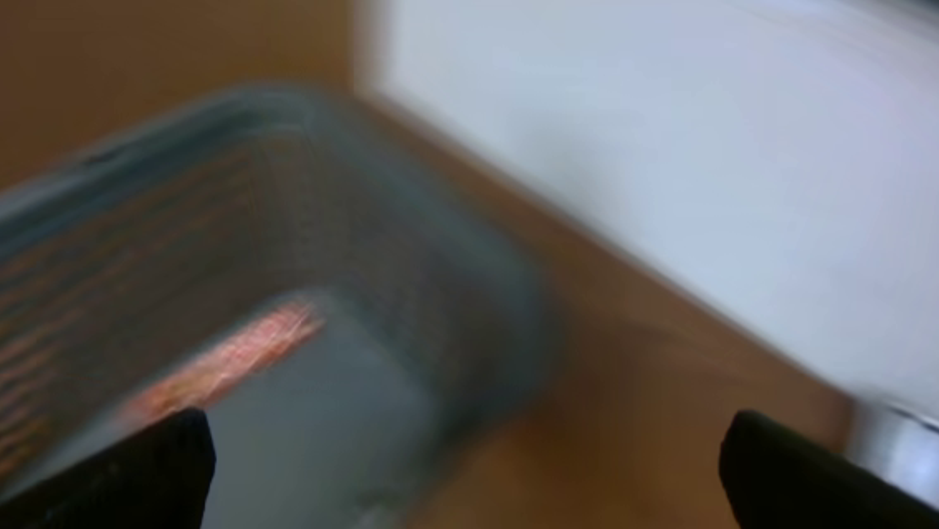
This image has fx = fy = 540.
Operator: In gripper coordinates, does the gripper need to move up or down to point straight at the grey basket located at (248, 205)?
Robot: down
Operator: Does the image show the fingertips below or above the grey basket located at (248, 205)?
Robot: below
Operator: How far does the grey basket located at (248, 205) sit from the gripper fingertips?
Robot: 41.7 cm
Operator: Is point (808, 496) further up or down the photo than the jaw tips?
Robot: down
